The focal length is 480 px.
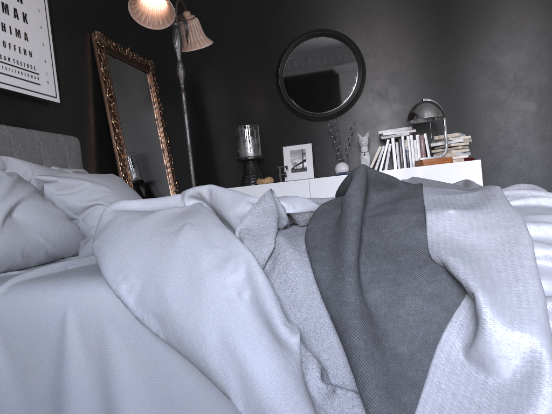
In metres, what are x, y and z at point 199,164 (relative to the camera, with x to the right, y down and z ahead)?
(-0.84, -0.58, 5.25)

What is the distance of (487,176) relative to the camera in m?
4.64

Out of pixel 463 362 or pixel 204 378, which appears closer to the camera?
pixel 463 362

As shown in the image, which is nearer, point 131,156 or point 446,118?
point 131,156

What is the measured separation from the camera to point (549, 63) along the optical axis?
4467mm

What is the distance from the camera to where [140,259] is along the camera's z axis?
129 cm

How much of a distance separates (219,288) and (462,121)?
13.7 feet

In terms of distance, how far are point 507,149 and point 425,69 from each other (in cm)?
110

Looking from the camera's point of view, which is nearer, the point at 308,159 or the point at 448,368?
the point at 448,368

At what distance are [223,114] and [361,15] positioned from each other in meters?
1.73

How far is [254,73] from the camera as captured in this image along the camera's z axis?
16.6 feet

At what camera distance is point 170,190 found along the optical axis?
4.57 metres

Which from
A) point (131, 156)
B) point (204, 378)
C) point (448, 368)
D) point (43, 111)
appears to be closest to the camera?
point (448, 368)

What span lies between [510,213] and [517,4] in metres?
4.31

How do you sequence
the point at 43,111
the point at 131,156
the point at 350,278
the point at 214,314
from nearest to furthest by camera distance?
the point at 350,278 → the point at 214,314 → the point at 43,111 → the point at 131,156

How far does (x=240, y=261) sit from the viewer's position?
1169 millimetres

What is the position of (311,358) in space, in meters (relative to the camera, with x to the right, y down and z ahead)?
(0.07, 0.28, 0.93)

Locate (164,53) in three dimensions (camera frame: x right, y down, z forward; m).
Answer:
(-1.18, -1.73, 5.05)

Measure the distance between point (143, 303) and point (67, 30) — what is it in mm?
2962

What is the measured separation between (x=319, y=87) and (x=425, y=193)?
3.81 m

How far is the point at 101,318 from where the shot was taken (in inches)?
50.1

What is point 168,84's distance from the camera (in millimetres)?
5083

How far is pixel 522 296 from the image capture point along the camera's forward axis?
89 cm
